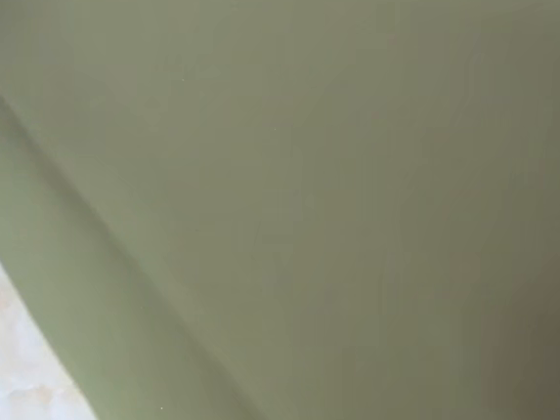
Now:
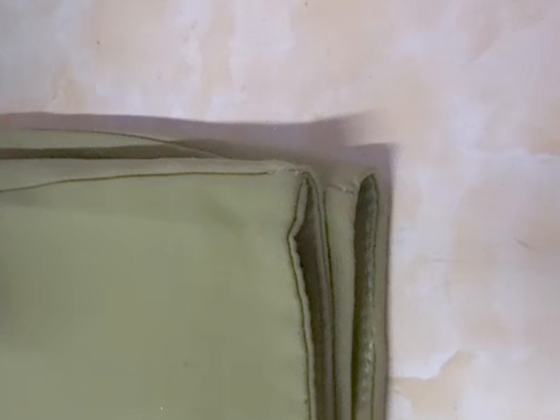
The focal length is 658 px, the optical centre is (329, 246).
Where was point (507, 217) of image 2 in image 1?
out of view
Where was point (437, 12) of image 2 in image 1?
out of view
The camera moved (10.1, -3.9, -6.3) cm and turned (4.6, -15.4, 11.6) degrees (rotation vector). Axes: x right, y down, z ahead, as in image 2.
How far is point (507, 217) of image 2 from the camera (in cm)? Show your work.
Match in image 1: out of view, so can't triangulate
Depth by eye: about 15.5 cm
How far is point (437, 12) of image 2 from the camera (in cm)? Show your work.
Match in image 1: out of view, so can't triangulate
Depth by eye: about 16.6 cm
